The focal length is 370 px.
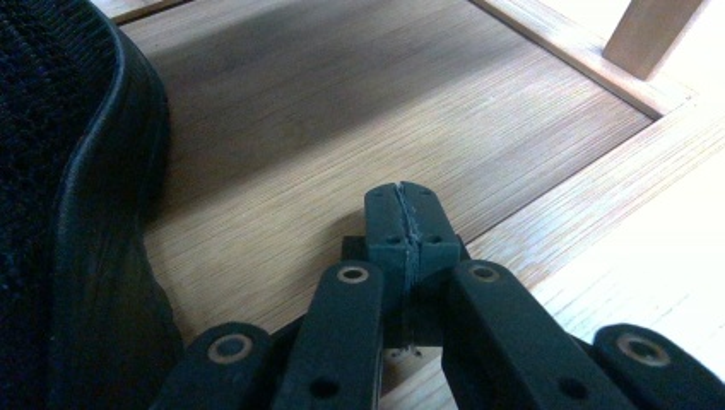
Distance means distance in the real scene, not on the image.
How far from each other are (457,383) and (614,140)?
4.29 inches

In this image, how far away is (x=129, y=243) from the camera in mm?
96

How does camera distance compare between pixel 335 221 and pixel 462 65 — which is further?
pixel 462 65

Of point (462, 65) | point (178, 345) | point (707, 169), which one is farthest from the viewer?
point (462, 65)

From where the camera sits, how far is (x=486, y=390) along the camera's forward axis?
0.060 meters

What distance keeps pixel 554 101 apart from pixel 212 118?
0.135 meters

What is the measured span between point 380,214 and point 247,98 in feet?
0.323

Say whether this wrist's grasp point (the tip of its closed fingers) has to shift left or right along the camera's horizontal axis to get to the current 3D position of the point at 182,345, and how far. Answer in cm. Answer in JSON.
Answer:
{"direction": "left", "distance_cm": 5.4}

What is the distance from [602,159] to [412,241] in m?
0.087

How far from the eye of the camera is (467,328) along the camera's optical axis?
66 mm

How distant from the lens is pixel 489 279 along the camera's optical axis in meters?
0.070

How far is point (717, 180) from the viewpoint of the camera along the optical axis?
0.120m

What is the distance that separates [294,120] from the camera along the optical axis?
147 mm

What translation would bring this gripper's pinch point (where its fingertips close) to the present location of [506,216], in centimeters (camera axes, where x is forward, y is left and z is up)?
(0.5, -3.7, 0.4)

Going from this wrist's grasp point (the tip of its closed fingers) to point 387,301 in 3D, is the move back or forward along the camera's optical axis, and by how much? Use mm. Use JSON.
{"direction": "back", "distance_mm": 34}

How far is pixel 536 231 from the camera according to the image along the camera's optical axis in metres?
0.112

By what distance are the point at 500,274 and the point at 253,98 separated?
0.125 metres

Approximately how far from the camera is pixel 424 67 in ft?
0.519

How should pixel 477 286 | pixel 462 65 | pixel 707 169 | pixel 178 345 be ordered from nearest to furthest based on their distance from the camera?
pixel 477 286, pixel 178 345, pixel 707 169, pixel 462 65

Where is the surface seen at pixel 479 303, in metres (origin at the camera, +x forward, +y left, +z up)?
(0.064, -0.020, -0.017)

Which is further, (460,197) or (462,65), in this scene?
(462,65)

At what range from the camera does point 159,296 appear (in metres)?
0.103

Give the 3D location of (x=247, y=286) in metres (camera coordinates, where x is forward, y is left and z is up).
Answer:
(0.112, 0.035, -0.024)

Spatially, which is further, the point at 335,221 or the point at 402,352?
the point at 335,221

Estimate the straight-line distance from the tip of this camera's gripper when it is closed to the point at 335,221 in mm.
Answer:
20

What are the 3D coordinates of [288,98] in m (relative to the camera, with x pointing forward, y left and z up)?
(0.154, 0.031, 0.044)

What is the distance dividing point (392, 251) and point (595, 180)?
84mm
